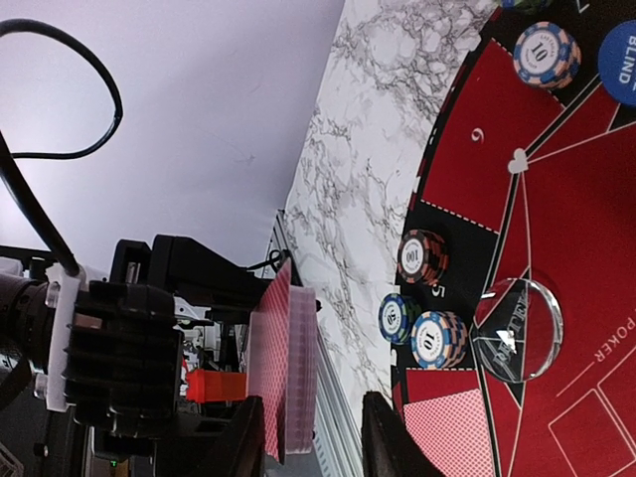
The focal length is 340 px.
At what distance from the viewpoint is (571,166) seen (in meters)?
0.144

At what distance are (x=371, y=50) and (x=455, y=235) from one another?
0.914 ft

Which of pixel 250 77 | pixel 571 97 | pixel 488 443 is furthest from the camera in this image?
pixel 250 77

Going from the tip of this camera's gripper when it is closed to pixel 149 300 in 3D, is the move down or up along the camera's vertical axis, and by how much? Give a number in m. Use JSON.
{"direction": "up", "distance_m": 0.038}

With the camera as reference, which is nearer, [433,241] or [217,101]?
[433,241]

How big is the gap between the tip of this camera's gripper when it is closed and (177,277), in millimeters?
83

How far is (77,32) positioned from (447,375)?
0.693m

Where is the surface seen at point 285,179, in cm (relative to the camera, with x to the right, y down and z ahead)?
(-4.9, -11.4, 69.0)

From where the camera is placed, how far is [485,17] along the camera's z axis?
0.203 metres

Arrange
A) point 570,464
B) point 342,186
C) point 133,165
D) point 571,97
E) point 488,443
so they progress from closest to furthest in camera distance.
point 570,464 < point 571,97 < point 488,443 < point 342,186 < point 133,165

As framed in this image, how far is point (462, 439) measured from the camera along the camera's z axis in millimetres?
189

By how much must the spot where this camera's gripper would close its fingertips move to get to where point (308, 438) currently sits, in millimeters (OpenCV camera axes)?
(-2, 19, 13)

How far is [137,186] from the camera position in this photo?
2.034ft

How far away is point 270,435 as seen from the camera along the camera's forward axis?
0.351 feet

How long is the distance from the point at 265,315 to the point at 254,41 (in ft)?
1.720

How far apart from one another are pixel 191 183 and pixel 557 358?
0.646 meters

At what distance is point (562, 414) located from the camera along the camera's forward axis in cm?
12.8

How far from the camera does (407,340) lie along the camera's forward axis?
25.6 cm

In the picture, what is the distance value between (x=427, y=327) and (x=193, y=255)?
159 millimetres

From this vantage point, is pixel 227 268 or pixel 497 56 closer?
pixel 227 268

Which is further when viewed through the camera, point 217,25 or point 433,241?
point 217,25

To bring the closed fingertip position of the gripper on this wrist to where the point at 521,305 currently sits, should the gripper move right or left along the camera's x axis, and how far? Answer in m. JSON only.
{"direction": "right", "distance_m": 0.116}

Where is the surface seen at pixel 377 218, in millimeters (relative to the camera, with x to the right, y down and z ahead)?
(68, -18, 341)

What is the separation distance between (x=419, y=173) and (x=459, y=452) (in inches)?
8.68

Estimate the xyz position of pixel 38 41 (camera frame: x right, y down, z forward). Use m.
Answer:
(-0.474, -0.339, 0.399)

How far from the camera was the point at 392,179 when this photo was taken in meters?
0.321

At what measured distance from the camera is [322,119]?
1.717 feet
